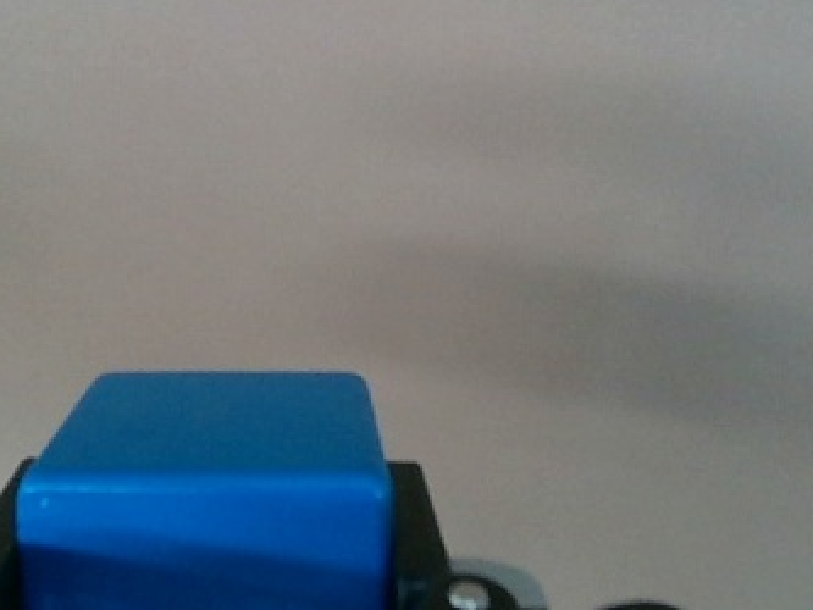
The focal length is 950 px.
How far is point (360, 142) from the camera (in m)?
0.396
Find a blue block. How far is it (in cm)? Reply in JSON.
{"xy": [203, 513], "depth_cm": 12.5}
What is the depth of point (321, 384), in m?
0.162
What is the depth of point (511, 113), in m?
0.386
